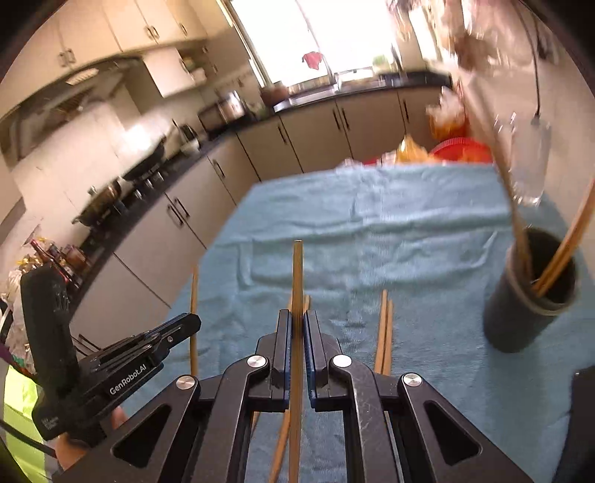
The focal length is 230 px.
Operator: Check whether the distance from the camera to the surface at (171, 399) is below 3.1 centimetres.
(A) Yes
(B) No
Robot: (B)
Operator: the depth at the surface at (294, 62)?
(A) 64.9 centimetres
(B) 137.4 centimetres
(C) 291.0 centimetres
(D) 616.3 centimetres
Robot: (B)
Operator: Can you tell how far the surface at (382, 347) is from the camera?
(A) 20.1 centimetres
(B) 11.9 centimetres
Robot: (A)
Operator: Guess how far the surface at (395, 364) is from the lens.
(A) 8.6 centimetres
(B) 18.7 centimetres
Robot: (B)
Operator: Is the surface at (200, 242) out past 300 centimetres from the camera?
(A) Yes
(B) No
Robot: (B)
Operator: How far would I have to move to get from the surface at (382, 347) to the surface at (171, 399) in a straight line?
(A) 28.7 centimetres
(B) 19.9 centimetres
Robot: (B)
